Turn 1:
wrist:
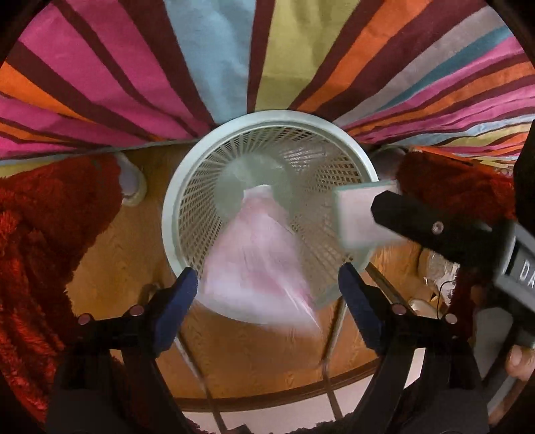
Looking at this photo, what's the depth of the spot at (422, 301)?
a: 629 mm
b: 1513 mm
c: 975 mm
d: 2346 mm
a
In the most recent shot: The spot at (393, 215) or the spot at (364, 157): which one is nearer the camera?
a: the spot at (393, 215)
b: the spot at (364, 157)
a
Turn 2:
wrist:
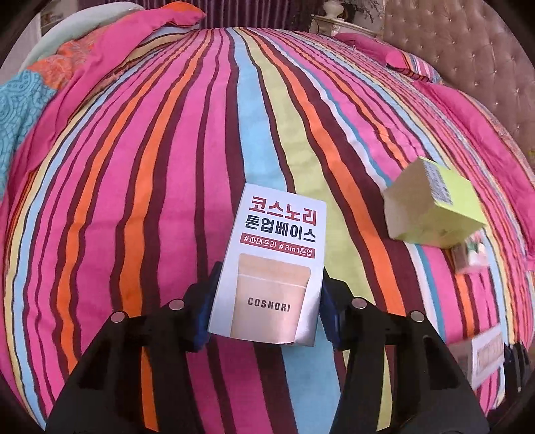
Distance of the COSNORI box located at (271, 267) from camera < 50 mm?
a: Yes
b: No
b
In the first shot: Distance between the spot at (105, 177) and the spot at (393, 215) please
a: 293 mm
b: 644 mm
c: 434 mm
a
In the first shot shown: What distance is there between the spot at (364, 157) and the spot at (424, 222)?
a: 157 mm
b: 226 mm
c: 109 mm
a
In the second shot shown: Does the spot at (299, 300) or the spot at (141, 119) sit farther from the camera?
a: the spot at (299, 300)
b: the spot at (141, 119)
b
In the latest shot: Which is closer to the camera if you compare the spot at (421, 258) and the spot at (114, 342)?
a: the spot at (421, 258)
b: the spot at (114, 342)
b
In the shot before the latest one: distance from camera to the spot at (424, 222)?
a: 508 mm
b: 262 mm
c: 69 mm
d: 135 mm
c
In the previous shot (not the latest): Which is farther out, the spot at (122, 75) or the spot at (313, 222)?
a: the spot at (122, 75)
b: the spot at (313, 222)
b
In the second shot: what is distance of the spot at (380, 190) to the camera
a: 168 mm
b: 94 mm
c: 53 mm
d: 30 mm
a
